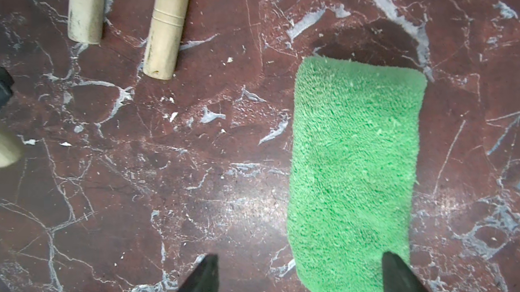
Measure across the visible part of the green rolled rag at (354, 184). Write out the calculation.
Actual span ~ 7.8 cm
Edges: (289, 178), (412, 190)
Apparent span = sqrt((412 - 289)**2 + (190 - 178)**2) = 124 px
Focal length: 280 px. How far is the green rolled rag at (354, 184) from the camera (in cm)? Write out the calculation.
Depth = focal length * actual span / apparent span = 280 * 7.8 / 124 = 17.6 cm
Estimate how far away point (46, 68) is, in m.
0.286
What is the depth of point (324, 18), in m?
0.210
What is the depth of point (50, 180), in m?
0.316
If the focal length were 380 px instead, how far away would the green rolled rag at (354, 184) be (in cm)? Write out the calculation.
Depth = focal length * actual span / apparent span = 380 * 7.8 / 124 = 23.9 cm
